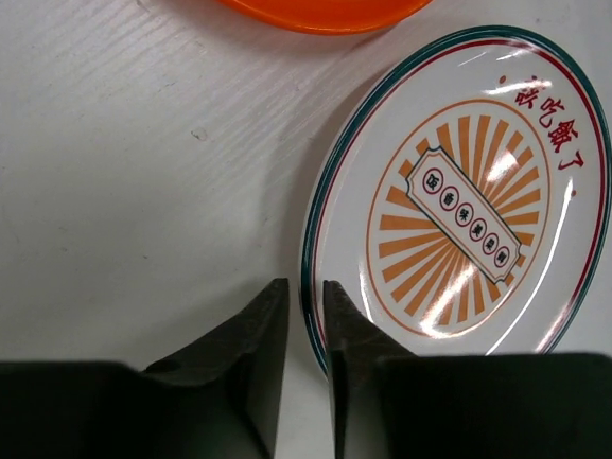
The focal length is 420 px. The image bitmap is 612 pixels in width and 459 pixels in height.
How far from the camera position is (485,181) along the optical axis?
7.14 inches

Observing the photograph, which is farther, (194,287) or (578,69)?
(578,69)

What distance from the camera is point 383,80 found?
0.15 m

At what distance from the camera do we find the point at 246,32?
0.427ft

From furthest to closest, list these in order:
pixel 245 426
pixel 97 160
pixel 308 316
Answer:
pixel 308 316 > pixel 97 160 > pixel 245 426

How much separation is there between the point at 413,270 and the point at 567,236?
0.10 m

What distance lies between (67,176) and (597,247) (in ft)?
0.84

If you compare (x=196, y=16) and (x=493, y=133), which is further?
(x=493, y=133)

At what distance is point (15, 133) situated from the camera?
11.2cm

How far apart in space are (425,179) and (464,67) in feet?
0.15

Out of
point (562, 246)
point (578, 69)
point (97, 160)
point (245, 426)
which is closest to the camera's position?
point (245, 426)

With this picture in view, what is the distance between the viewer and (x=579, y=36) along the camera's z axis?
7.53 inches

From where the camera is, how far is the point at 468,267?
0.19 meters

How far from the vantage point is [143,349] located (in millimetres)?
138

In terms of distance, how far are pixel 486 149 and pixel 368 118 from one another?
0.06 m

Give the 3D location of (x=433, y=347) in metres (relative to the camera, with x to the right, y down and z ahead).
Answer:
(0.061, 0.056, 0.193)

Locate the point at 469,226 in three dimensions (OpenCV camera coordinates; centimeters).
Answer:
(7.3, -0.1, 18.3)

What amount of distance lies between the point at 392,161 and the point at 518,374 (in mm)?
134

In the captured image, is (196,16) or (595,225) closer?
(196,16)

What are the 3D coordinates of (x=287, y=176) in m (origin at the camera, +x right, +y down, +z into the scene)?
(-0.006, -0.018, 0.146)

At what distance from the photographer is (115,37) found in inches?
4.59

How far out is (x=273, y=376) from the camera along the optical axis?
0.10 m
